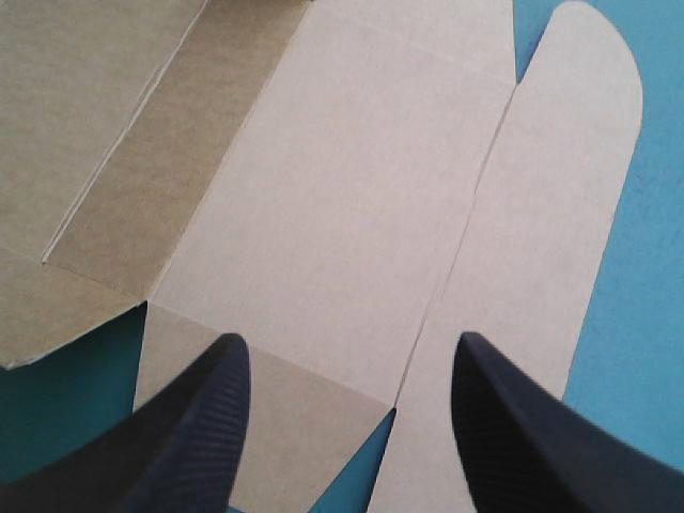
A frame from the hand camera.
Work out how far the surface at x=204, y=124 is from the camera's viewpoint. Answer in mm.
422mm
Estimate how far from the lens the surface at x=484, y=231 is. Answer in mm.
393mm
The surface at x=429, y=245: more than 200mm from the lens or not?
yep
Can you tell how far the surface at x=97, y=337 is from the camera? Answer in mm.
369mm
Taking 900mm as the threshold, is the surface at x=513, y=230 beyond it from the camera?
nope
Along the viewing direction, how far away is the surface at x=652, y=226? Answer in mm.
393mm
